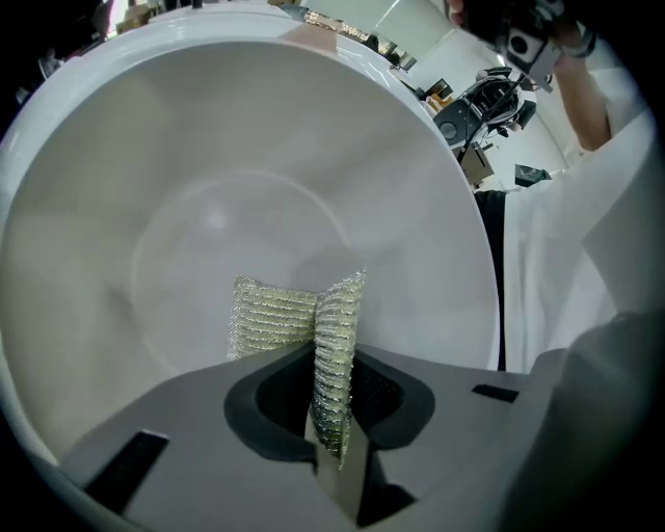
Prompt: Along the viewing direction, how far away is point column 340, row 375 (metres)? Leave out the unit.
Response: 0.078

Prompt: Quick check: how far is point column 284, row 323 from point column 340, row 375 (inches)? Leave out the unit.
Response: 2.1

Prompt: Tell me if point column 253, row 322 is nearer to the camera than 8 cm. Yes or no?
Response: No.

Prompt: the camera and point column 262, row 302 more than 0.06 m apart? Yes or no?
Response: Yes.

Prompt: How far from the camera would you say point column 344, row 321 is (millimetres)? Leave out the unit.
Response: 86

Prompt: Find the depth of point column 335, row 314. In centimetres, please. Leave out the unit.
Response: 8.9

